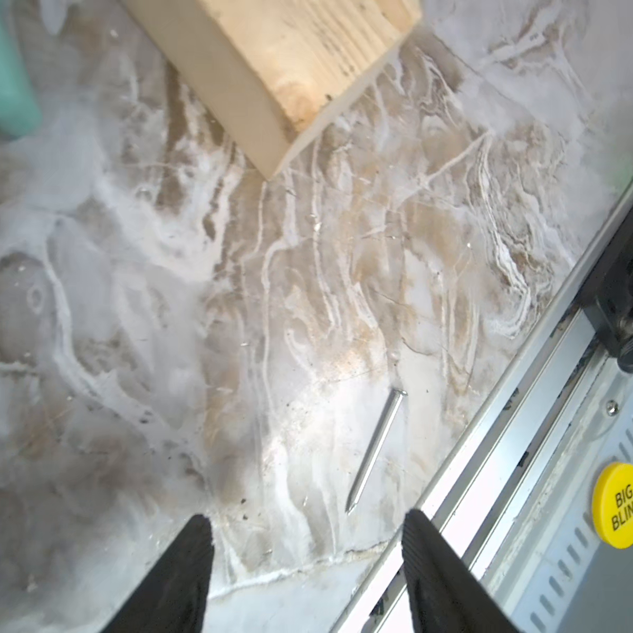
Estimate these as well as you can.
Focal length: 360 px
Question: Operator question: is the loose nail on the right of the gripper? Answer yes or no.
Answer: yes

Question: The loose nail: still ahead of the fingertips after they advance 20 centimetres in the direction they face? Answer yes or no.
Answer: no

